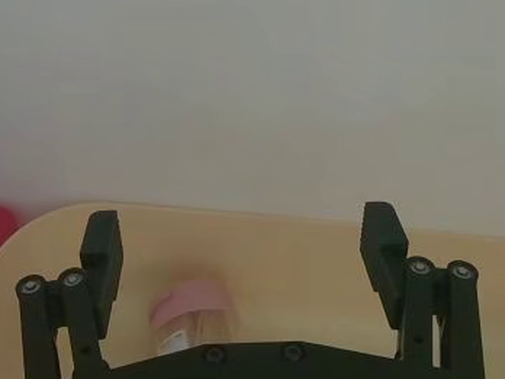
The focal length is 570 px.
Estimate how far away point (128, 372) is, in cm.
11.2
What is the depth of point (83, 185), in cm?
32.7
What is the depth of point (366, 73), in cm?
27.1
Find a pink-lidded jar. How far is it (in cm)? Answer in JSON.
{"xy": [192, 317], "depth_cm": 32.3}
